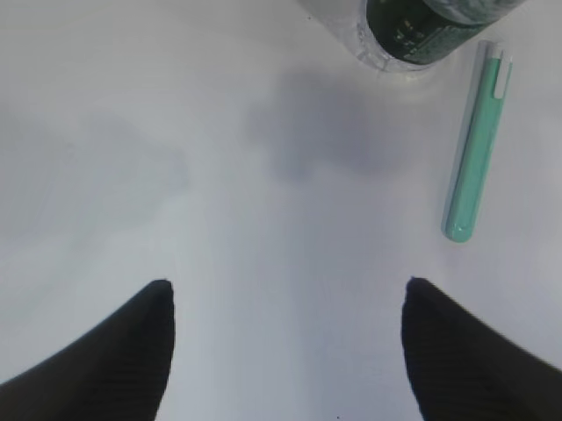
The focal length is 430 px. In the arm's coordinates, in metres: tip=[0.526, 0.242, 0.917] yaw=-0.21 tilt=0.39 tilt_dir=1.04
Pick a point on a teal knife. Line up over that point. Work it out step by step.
Teal knife: at (476, 149)
Going straight down, the gripper lands at: (255, 254)
Error right in the picture: about 0.136 m
Error up in the picture: about 0.066 m
Picture right, in the arm's axes = (cos(yaw), sin(yaw)) = (cos(-0.21), sin(-0.21)) = (0.978, -0.208)
Picture up, in the arm's axes = (-sin(yaw), cos(yaw)) = (0.208, 0.978)
Move = error right * picture right + error up * picture up = 0.136 * (0.978, -0.208) + 0.066 * (0.208, 0.978) = (0.147, 0.036) m
New position = tip + move = (0.526, 0.242) + (0.147, 0.036) = (0.673, 0.278) m
Distance to move = sqrt(0.147^2 + 0.036^2) = 0.151 m
Lined up already (within 0.02 m)? 0.151 >= 0.02, so no
